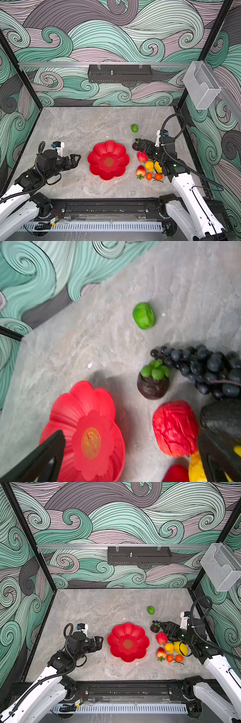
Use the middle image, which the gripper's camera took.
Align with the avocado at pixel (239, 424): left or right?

right

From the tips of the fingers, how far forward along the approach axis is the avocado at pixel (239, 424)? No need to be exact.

5 centimetres

